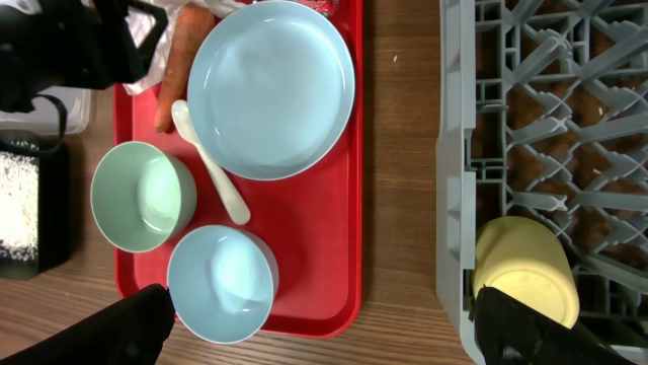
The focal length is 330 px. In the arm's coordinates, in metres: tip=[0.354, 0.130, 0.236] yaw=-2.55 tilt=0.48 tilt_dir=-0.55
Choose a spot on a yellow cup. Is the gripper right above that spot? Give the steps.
Yellow cup: pixel (522, 265)
Where the gripper would land: (374, 218)
Gap right in the image ≈ 0.100 m
Gap up in the image ≈ -0.016 m
Image right, in the arm's axes = (cos(yaw), sin(yaw)) = (cos(-2.55), sin(-2.55)) = (-0.830, -0.558)
Image up, in the arm's axes = (-sin(yaw), cos(yaw)) = (0.558, -0.830)
Move = gap right * image right + gap up * image up = 0.100 * (-0.830, -0.558) + (-0.016) * (0.558, -0.830) = (-0.092, -0.043) m
New position = tip + move = (0.354, 0.130) + (-0.092, -0.043) = (0.262, 0.087) m
Distance to move = sqrt((-0.092)^2 + (-0.043)^2) = 0.102 m
Lined up (within 0.02 m)? 0.102 >= 0.02, so no
